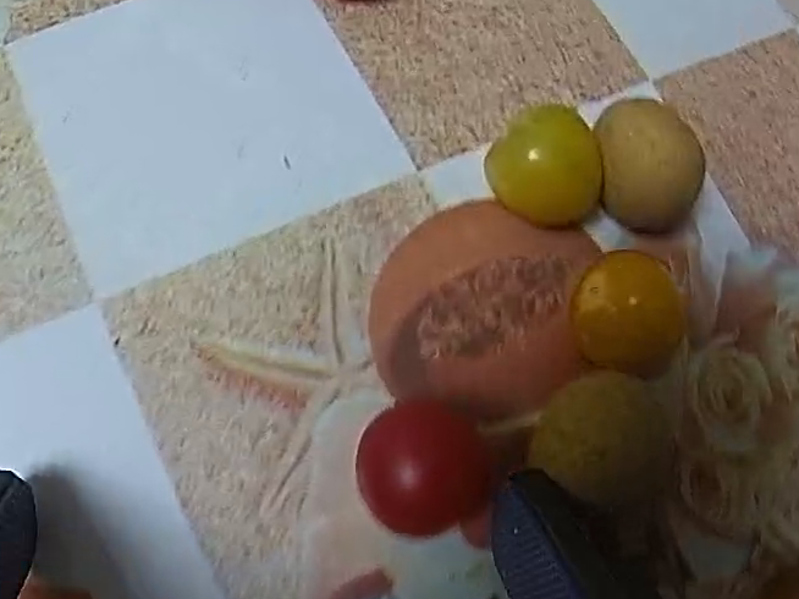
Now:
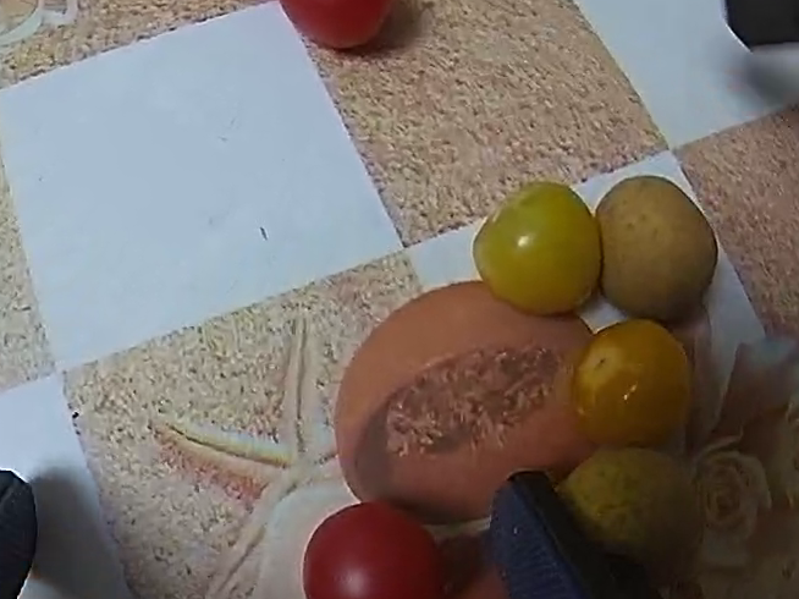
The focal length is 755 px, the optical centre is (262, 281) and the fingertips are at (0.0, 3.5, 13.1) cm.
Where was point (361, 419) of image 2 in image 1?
[393, 329]
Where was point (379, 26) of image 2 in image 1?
out of view
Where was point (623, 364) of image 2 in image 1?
[613, 293]
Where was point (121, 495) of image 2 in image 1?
[168, 416]
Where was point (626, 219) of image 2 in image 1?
[623, 133]
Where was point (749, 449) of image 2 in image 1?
[746, 346]
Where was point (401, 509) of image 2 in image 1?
[440, 408]
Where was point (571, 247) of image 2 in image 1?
[576, 157]
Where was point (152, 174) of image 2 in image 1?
[174, 112]
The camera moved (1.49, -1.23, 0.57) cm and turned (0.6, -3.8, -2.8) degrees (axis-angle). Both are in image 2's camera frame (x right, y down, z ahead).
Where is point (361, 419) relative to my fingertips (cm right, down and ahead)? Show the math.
Match in image 1: (393, 329)
Lens distortion: small
Without the rotation = (393, 329) rotated by (-0.6, 3.8, 2.8) degrees = (443, 345)
Parallax in x = 443 - 361 = 82 px
Pixels from centre = 443 - 262 = 181 px
Depth = (focal length * move right - pixels from centre * move ahead) / parallax = (755 * 1.49 - 181 * 0.57) / 82 = (1124.95 - 103.17) / 82 = 1021.78 / 82 = 12.5 cm
Right of the camera = (x - centre x) * depth / focal length = (361 - 262) * 12.5 / 755 = 1.6 cm
Down from the camera = (y - centre y) * depth / focal length = (419 - 281) * 12.5 / 755 = 2.3 cm
Offset = (right, down, depth) - fingertips = (1.6, 2.3, 12.5) - (0.0, 3.5, 13.1) = (1.6, -1.2, -0.6) cm
Between the fingers? maybe
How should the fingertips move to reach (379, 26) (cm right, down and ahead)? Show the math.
Match in image 1: out of view, so can't triangulate
Depth ~ 14.4 cm
Right of the camera ~ 2.3 cm
Down from the camera ~ -5.1 cm
Offset = (right, down, depth) - fingertips = (2.3, -5.1, 14.4) - (0.0, 3.5, 13.1) = (2.3, -8.6, 1.3) cm
Between the fingers? no
